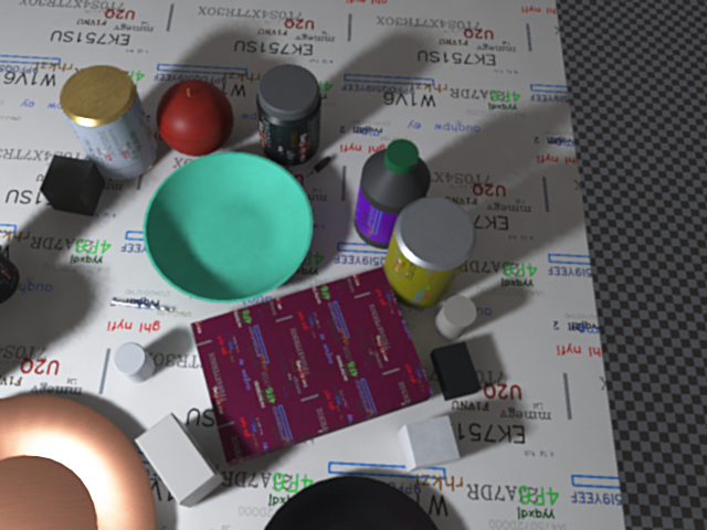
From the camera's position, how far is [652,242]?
1.770 m

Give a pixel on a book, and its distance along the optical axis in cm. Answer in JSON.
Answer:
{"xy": [308, 364], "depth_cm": 59.8}

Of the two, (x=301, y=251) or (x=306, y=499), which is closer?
(x=306, y=499)

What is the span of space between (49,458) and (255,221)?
1.008 feet

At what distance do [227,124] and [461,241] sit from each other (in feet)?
0.934

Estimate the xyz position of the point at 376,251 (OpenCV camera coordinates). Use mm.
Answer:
(24, -15, 684)

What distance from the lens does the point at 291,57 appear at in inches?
30.68

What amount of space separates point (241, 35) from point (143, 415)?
1.562 ft

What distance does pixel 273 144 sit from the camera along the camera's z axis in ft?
2.224

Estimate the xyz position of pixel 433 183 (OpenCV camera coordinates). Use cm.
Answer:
(9.0, -9.2, 72.2)

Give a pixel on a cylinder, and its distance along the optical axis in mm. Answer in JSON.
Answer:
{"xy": [455, 317], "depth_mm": 614}

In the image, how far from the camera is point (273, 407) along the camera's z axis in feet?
1.900

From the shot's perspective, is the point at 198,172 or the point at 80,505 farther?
the point at 198,172

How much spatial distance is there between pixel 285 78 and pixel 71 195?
250 mm

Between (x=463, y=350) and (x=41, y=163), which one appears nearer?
(x=463, y=350)

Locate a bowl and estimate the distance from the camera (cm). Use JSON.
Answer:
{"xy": [228, 228], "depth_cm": 67.7}

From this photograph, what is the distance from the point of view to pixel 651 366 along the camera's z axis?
1629 mm

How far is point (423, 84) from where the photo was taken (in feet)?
2.550

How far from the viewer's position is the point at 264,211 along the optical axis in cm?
68.8

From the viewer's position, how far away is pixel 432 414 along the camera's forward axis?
61.9 cm
